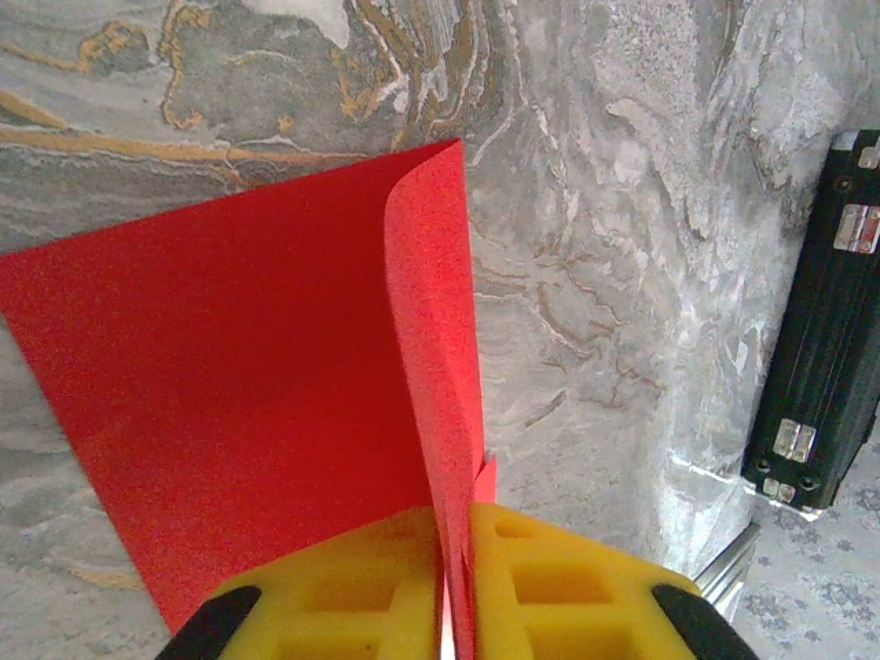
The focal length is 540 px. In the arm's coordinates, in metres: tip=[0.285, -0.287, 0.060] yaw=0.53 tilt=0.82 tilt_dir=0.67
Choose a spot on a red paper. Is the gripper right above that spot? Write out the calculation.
Red paper: at (252, 360)
Spot straight below the gripper: (325, 450)
Error right in the picture ≈ -0.013 m
Error up in the picture ≈ 0.025 m
Picture right, in the arm's axes = (cos(yaw), sin(yaw)) = (cos(0.53), sin(0.53)) = (0.863, 0.506)
Picture up, in the arm's axes = (-sin(yaw), cos(yaw)) = (-0.506, 0.863)
Move = error right · picture right + error up · picture up = -0.013 · (0.863, 0.506) + 0.025 · (-0.506, 0.863) = (-0.024, 0.015) m
New position = tip + move = (0.285, -0.287) + (-0.024, 0.015) = (0.261, -0.272) m
Distance to move = √((-0.024)² + 0.015²) = 0.028 m
Lined up (within 0.02 m)? 0.028 ≥ 0.02, so no
